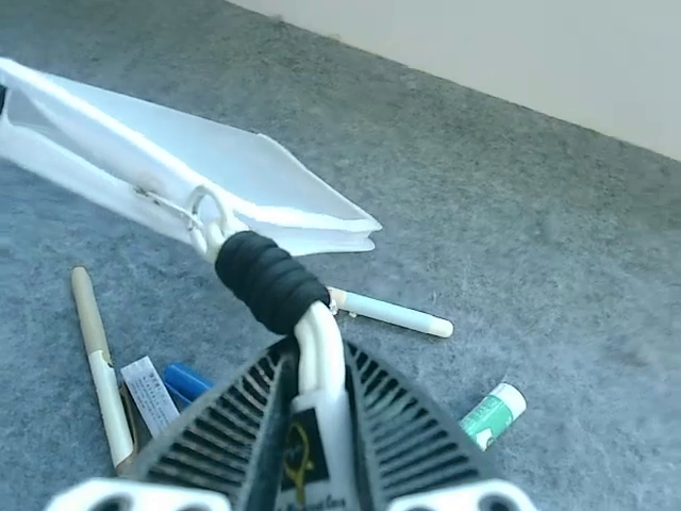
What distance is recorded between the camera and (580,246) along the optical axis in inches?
14.87

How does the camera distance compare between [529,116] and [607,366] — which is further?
[529,116]

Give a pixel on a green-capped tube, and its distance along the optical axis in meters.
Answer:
(493, 416), 0.266 meters

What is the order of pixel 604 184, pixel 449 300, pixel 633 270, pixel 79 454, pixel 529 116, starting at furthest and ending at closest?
pixel 529 116 → pixel 604 184 → pixel 633 270 → pixel 449 300 → pixel 79 454

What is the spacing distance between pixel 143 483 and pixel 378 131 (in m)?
0.392

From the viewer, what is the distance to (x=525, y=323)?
32.8cm

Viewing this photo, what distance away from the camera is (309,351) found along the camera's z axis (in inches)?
4.47

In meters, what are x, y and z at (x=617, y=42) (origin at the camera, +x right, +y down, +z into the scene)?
(0.229, -0.185, 0.415)

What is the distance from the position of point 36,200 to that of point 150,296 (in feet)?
0.387

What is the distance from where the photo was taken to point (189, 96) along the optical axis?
0.425 m

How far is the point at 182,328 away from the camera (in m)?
0.292

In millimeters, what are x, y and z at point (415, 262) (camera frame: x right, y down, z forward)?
(45, 5, 346)

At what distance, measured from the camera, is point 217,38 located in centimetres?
48.4

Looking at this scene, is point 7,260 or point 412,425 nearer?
point 412,425

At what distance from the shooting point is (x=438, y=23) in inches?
18.16

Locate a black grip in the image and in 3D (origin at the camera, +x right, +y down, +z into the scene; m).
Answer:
[271, 281], at (-0.021, 0.007, 0.122)

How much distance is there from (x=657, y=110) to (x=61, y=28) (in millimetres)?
566

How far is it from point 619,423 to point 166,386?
26.9cm

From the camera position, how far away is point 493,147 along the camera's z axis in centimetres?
43.9
